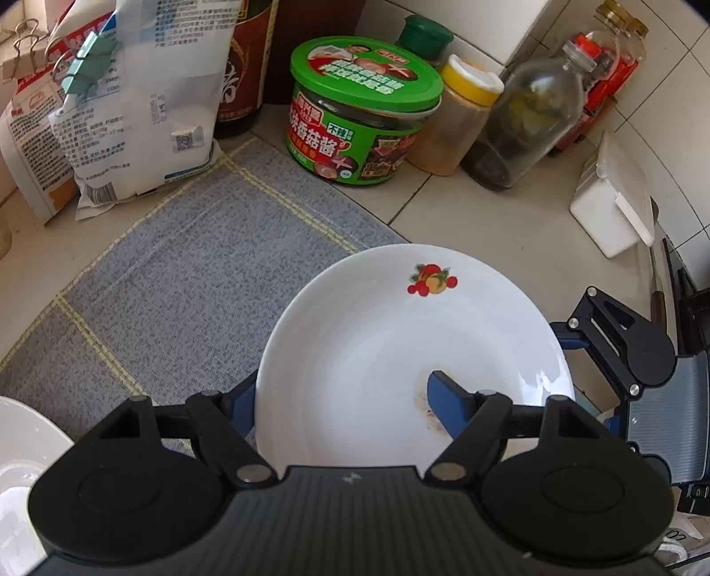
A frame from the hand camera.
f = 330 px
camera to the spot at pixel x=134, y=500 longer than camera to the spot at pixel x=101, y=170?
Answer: No
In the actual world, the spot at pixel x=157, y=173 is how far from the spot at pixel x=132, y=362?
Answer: 113 millimeters
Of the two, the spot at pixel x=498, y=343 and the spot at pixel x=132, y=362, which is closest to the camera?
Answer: The spot at pixel x=132, y=362
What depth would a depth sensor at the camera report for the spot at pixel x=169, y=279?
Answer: 166 millimeters
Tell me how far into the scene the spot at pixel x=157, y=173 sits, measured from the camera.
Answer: 168 millimeters
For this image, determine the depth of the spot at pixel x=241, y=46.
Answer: 150 millimeters
